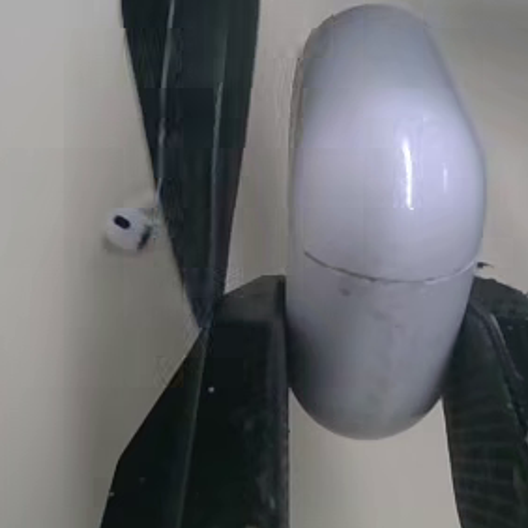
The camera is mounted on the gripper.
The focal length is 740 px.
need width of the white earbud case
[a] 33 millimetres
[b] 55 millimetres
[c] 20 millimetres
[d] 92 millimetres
[c]
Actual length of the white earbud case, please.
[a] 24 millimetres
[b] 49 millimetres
[b]
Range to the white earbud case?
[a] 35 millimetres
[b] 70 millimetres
[b]
